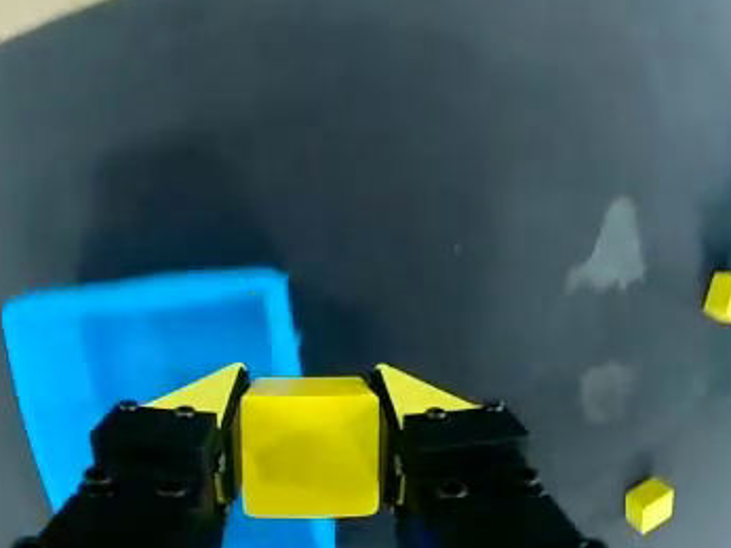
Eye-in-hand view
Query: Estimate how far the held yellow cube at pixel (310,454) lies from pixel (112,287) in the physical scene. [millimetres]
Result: Around 153 mm
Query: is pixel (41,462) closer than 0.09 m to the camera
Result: No
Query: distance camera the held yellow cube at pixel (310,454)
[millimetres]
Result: Around 99 mm
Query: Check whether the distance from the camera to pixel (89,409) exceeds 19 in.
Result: No
